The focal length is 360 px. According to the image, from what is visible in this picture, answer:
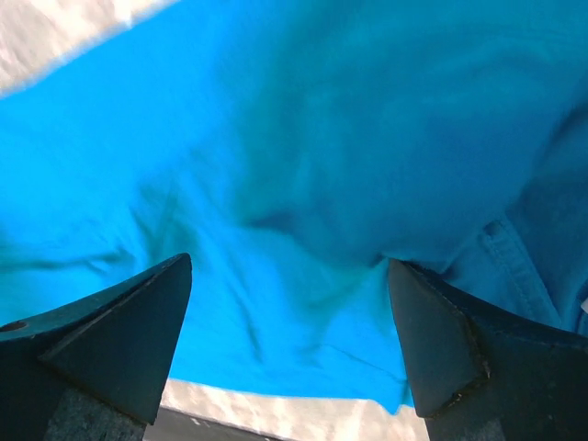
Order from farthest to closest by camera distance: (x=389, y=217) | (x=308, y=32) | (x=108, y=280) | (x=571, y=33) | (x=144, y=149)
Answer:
(x=108, y=280) → (x=144, y=149) → (x=389, y=217) → (x=308, y=32) → (x=571, y=33)

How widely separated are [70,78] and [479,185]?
0.580ft

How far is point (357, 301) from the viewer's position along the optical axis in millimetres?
167

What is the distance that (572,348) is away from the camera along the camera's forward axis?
48 mm

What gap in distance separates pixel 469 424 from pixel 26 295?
0.374 meters

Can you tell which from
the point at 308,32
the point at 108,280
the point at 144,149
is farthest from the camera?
the point at 108,280

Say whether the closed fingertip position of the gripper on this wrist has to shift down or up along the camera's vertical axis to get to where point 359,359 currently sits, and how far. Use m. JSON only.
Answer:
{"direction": "down", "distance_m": 0.055}

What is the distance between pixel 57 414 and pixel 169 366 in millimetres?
57

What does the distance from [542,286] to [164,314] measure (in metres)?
0.130

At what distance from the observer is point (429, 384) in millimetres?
101

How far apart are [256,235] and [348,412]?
133 millimetres

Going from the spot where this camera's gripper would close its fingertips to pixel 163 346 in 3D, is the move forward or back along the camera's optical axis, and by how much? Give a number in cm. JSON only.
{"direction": "back", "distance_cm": 2.9}

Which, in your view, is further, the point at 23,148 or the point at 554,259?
the point at 23,148

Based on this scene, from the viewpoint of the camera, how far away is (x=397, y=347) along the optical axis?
173 mm

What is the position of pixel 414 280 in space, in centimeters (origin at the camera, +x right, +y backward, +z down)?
(3.6, -11.5, 2.0)

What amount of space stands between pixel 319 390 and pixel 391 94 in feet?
0.587

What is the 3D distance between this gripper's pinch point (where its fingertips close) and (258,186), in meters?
0.035

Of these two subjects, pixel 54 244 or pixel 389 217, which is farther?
pixel 54 244

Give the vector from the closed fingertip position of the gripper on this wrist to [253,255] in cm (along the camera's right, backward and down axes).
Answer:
(-1.8, -2.7, 0.0)

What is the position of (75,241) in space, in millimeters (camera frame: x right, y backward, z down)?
(-150, -237, 15)

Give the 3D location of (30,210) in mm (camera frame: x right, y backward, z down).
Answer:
(-180, -238, -5)

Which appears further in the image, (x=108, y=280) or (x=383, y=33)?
(x=108, y=280)

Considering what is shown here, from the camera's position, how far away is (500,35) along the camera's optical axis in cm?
9.5

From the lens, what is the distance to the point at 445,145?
11.5 cm

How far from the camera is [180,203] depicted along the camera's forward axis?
0.584 feet

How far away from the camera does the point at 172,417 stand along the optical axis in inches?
13.41

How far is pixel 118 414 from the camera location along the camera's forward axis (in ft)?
0.301
